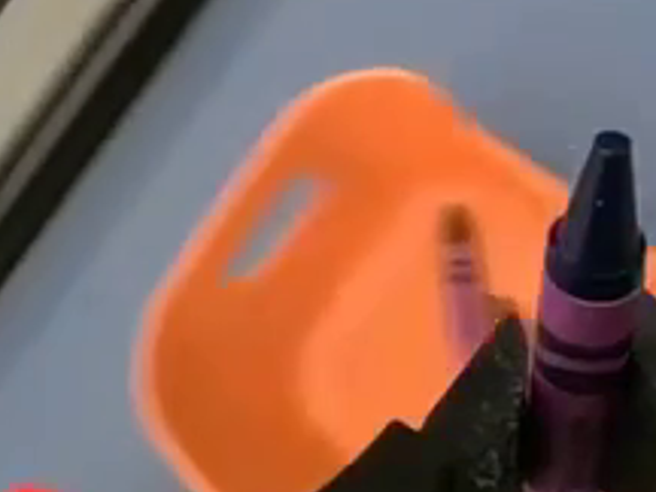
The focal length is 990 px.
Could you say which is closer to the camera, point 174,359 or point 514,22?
point 174,359

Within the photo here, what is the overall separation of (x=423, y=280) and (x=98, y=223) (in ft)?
0.419

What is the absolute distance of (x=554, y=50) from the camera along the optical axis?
0.274 m

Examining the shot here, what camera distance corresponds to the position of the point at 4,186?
0.350 m

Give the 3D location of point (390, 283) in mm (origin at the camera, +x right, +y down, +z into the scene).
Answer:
(18, 10, 280)

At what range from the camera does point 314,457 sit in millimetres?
271

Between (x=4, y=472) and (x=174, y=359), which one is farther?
(x=4, y=472)

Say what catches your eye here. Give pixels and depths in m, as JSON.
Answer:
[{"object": "orange tray", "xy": [317, 299], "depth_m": 0.279}]

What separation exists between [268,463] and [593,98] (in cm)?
13.0

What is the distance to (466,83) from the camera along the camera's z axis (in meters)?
0.286

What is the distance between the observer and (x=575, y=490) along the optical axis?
0.088m

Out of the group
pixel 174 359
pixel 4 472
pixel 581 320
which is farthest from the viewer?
pixel 4 472

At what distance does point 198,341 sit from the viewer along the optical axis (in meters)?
0.256

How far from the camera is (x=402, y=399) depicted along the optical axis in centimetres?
27.1

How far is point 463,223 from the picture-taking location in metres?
0.271

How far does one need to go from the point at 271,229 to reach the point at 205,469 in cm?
6.7

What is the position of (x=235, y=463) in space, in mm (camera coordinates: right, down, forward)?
(-21, 52, 246)

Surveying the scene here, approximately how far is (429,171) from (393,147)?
0.017 m
